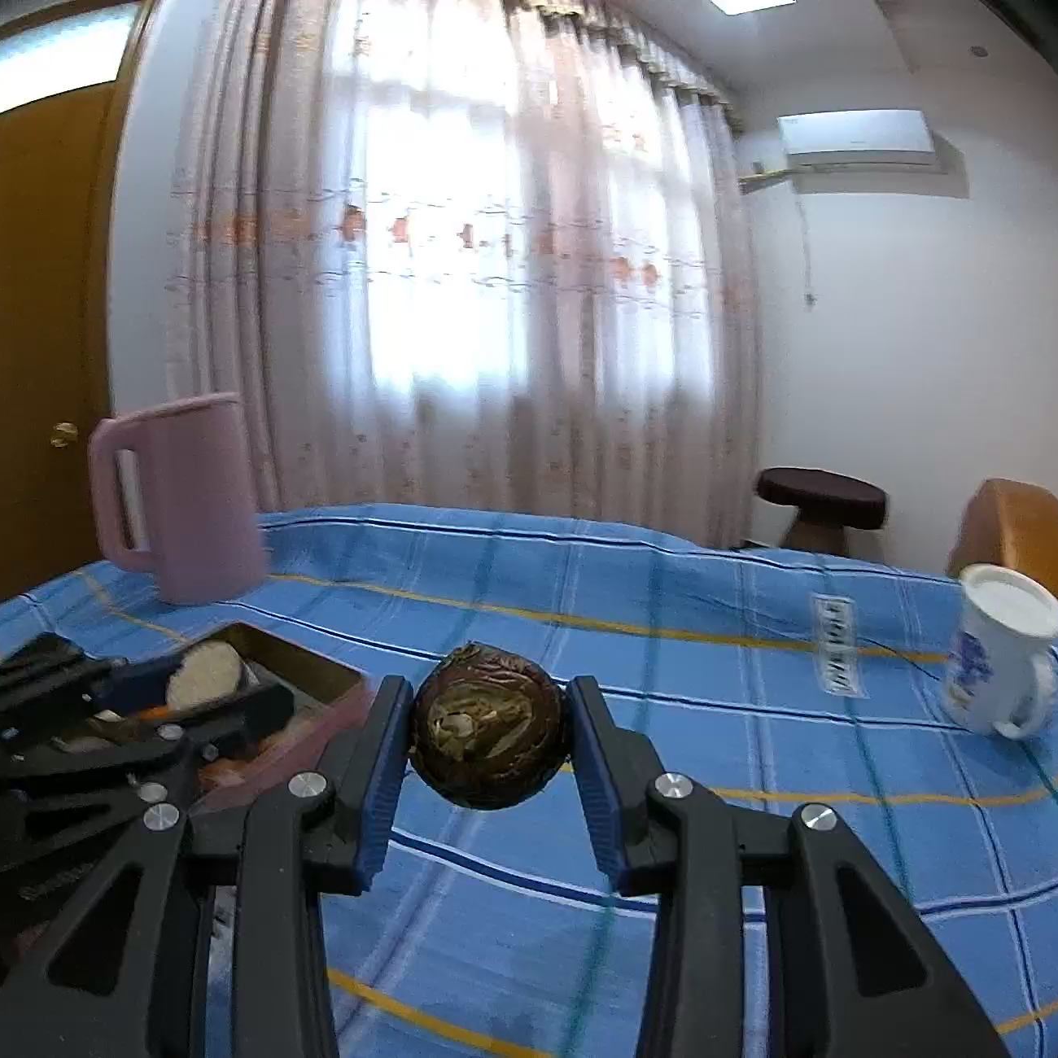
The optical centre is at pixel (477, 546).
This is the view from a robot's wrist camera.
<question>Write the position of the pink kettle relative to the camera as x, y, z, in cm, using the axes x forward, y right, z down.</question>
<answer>(46.1, -28.9, -0.8)</answer>
